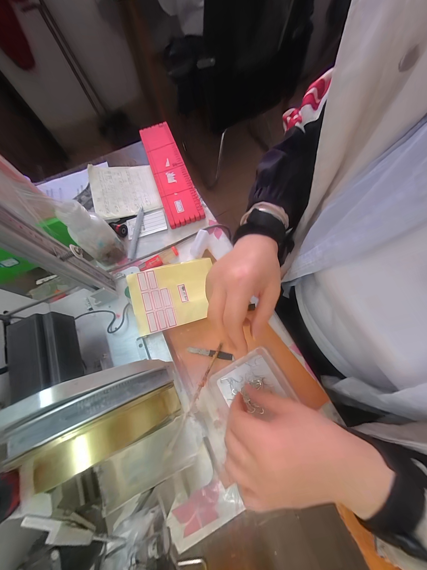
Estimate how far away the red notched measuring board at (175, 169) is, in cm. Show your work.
Edges: (154, 125), (188, 223)
True span across the line of sight ~ 25.2 cm
Span in the image = sqrt((188 - 154)**2 + (223 - 125)**2) = 104 px
Focal length ~ 190 px
Distance = focal length * true span / span in the image = 190 * 25.2 / 104 = 46.0 cm
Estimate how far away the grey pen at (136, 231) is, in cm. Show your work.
Edges: (142, 207), (130, 260)
True span across the line of sight ~ 11.8 cm
Span in the image = sqrt((142 - 130)**2 + (260 - 207)**2) = 54 px
Distance = focal length * true span / span in the image = 190 * 11.8 / 54 = 41.5 cm
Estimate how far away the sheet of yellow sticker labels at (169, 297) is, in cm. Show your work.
Edges: (127, 285), (212, 263)
True span across the line of sight ~ 15.1 cm
Span in the image = sqrt((212 - 127)**2 + (285 - 263)**2) = 88 px
Distance = focal length * true span / span in the image = 190 * 15.1 / 88 = 32.6 cm
